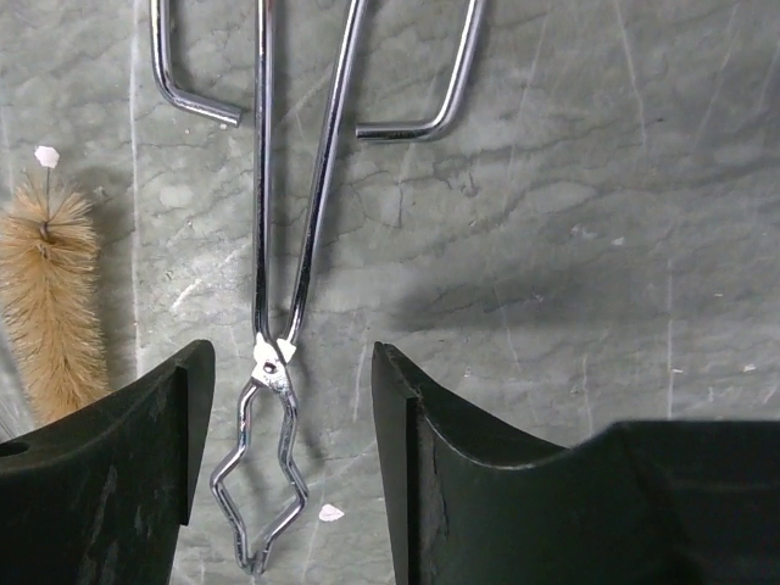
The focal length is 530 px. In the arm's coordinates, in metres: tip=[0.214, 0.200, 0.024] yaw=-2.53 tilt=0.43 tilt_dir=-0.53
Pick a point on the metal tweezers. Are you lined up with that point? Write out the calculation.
Metal tweezers: at (272, 347)
Going straight down, the gripper lands at: (305, 325)
Gap right in the picture ≈ -0.010 m
Gap up in the picture ≈ -0.010 m
Picture right, in the arm's axes = (cos(yaw), sin(yaw)) = (cos(-2.53), sin(-2.53)) = (-0.819, -0.574)
Picture up, in the arm's axes = (-sin(yaw), cos(yaw)) = (0.574, -0.819)
Move = gap right × picture right + gap up × picture up = -0.010 × (-0.819, -0.574) + (-0.010) × (0.574, -0.819) = (0.002, 0.014) m
Target = tip + move = (0.214, 0.200) + (0.002, 0.014) = (0.216, 0.214) m
Distance to move = √(0.002² + 0.014²) = 0.014 m
Lined up (within 0.02 m)? 0.014 < 0.02, so yes
